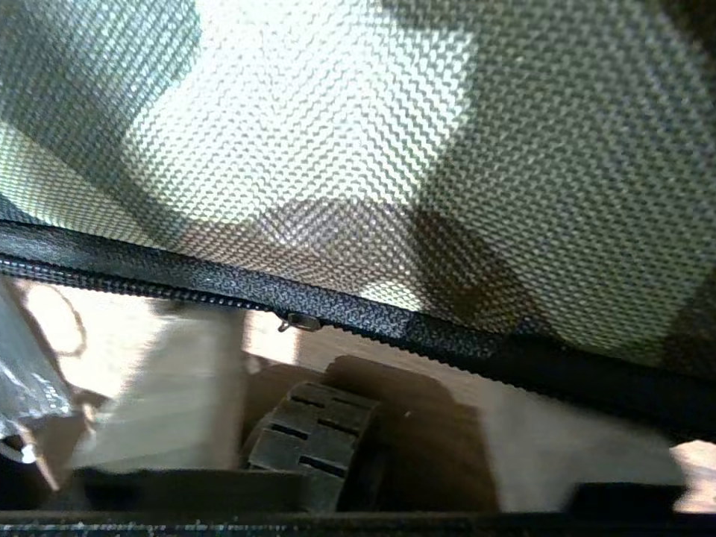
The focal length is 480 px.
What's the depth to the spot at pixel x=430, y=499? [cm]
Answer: The camera is 36.2 cm from the spot at pixel x=430, y=499.
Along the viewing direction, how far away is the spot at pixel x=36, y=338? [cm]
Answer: Estimated at 46.6 cm.
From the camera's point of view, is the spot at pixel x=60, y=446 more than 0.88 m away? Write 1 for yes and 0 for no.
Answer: 0
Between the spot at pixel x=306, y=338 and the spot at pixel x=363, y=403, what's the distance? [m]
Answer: It comes to 0.059 m.
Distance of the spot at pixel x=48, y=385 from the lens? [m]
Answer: Maybe 0.486 m.
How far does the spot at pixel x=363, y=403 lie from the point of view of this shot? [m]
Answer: The spot at pixel x=363, y=403 sits about 0.306 m away.
